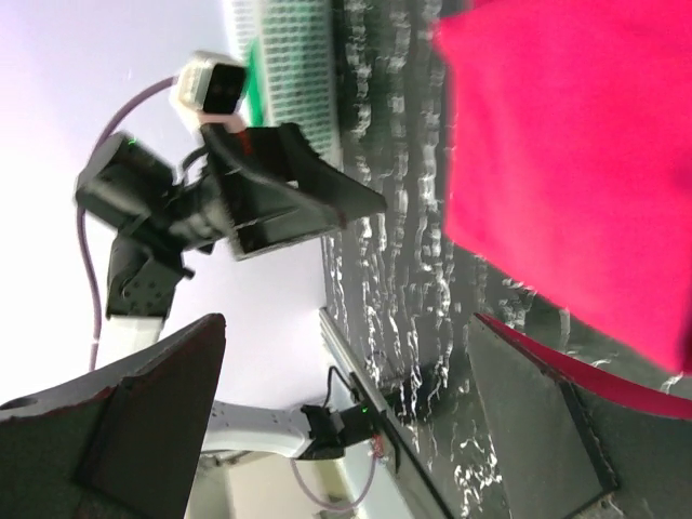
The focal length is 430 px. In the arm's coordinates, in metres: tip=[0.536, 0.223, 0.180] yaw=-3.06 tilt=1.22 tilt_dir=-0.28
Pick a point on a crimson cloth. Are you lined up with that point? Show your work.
Crimson cloth: pixel (570, 184)
Spot straight below the gripper: (661, 239)
Gap right in the picture: about -0.050 m
Gap up in the picture: about 0.011 m
Picture right, in the arm's axes = (cos(yaw), sin(yaw)) = (cos(-3.06), sin(-3.06)) = (-0.997, -0.082)
Picture up, in the arm's axes = (-sin(yaw), cos(yaw)) = (0.082, -0.997)
Move = gap right * picture right + gap up * picture up = -0.050 * (-0.997, -0.082) + 0.011 * (0.082, -0.997) = (0.051, -0.007) m
Target = tip + move = (0.536, 0.223) + (0.051, -0.007) = (0.587, 0.216) m
Length of the move = sqrt(0.051^2 + (-0.007)^2) = 0.051 m
Lined up (within 0.02 m)? 0.051 >= 0.02, so no
